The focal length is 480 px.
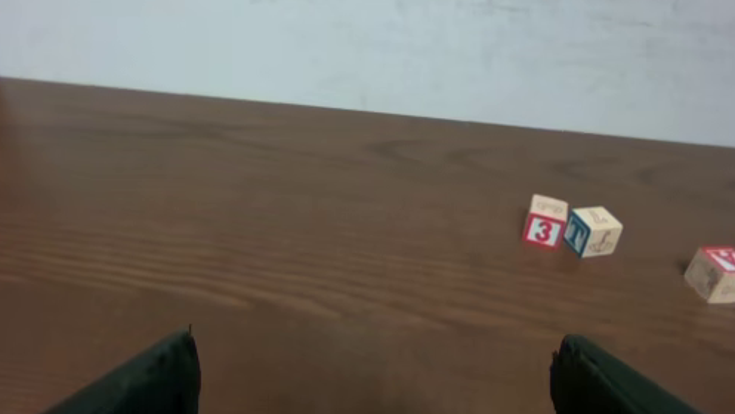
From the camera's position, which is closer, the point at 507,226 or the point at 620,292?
the point at 620,292

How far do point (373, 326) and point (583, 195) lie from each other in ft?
0.889

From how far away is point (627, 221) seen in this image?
1.427ft

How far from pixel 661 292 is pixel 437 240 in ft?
0.568

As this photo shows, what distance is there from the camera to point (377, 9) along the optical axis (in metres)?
0.527

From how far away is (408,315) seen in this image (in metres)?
0.325

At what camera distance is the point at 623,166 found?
52.5cm

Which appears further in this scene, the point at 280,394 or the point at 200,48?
the point at 200,48

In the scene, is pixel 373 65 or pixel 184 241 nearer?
pixel 184 241

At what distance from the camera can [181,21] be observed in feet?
1.845

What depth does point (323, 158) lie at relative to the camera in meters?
0.499

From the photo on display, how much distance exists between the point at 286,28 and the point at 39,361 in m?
0.412

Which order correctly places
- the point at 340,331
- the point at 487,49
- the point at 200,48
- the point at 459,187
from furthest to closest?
the point at 200,48
the point at 487,49
the point at 459,187
the point at 340,331

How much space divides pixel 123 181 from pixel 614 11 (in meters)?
0.529

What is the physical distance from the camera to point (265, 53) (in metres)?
0.572

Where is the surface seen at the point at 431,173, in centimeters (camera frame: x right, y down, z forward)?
(6.4, -3.4, 48.5)

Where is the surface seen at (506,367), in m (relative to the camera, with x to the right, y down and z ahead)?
(0.085, 0.098, 0.295)

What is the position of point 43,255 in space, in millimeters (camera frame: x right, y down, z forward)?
(-237, 35, 355)

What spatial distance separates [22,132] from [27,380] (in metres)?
0.348

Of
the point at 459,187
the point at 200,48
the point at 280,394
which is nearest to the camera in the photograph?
the point at 280,394

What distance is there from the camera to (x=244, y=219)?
0.404 m

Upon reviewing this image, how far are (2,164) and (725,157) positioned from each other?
2.561 feet

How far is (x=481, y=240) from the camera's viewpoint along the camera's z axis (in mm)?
398
